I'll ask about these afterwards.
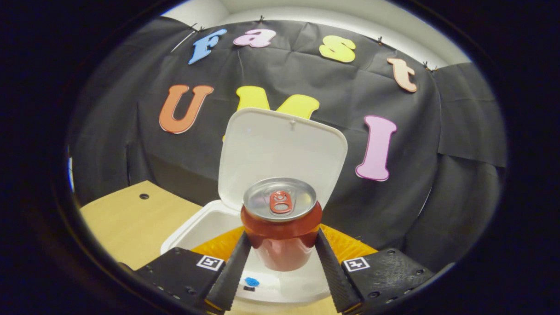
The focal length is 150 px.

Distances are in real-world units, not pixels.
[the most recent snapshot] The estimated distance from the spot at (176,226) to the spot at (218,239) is 51.5 centimeters.
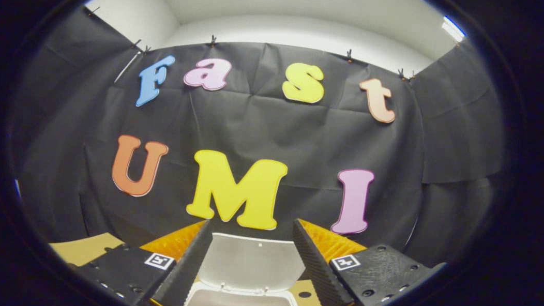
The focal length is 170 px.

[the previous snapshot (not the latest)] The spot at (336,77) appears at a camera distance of 51.8 centimeters.
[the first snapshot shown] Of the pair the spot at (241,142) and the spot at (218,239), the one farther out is the spot at (241,142).
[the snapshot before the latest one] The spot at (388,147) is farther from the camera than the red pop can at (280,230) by 38.7 centimeters.
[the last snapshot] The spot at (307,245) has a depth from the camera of 10.6 centimeters.
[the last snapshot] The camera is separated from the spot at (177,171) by 55.7 centimeters.
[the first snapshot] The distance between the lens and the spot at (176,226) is 40.1 centimeters.
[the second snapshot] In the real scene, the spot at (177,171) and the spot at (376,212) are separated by 81.6 centimeters, point to point.
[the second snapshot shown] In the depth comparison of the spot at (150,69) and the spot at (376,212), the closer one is the spot at (376,212).
